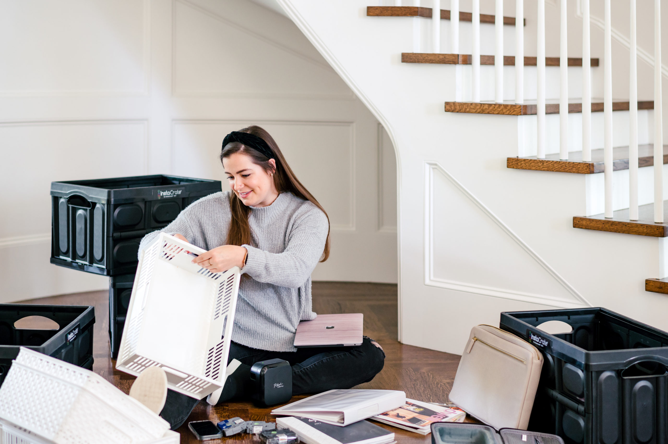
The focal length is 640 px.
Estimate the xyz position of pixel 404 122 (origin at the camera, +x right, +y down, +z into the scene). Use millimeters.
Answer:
(291, -412, 2643)

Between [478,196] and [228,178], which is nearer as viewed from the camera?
[228,178]

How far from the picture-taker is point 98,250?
2.49 metres

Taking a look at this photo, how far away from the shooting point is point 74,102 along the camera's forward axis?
3.48m

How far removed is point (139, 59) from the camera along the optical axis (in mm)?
3600

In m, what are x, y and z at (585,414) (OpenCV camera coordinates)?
(0.60, 0.46, 1.54)

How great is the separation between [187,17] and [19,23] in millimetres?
860

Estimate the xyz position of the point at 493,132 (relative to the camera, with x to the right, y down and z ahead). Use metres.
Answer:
(0.61, -0.34, 2.46)

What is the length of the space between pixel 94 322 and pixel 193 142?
188 centimetres

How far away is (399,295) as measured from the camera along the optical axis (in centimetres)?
278

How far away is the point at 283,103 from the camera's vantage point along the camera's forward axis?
12.2 feet

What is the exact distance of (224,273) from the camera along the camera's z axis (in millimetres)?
1947

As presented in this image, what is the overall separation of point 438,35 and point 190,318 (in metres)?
1.50

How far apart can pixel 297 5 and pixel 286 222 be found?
99 centimetres

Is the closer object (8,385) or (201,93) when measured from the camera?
(8,385)

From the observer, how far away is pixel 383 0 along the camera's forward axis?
2729 millimetres

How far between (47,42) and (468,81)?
2.24 m

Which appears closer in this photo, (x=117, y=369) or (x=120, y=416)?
(x=120, y=416)

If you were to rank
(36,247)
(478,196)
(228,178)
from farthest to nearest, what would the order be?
(36,247) > (478,196) > (228,178)

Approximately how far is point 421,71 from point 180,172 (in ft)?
5.67

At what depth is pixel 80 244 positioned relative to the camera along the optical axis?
2553mm

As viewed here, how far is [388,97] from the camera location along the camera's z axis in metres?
2.65

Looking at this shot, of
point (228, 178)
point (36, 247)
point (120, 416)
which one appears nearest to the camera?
point (120, 416)
